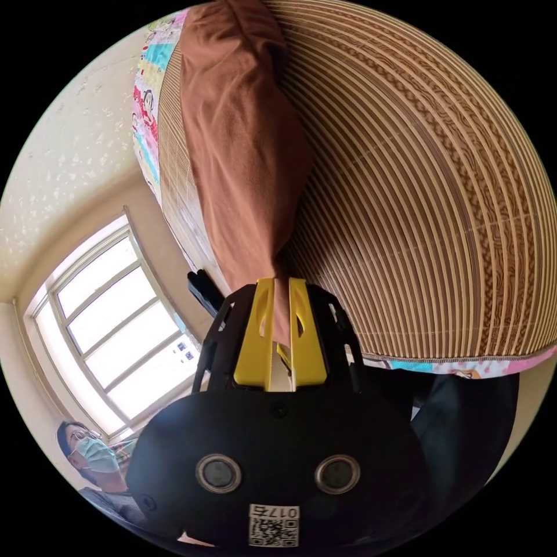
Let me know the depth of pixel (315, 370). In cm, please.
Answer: That's 6.1 cm.
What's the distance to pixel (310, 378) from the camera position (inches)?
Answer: About 2.3 in.
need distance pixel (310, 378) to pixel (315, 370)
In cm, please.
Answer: Best guess: 0.4 cm.
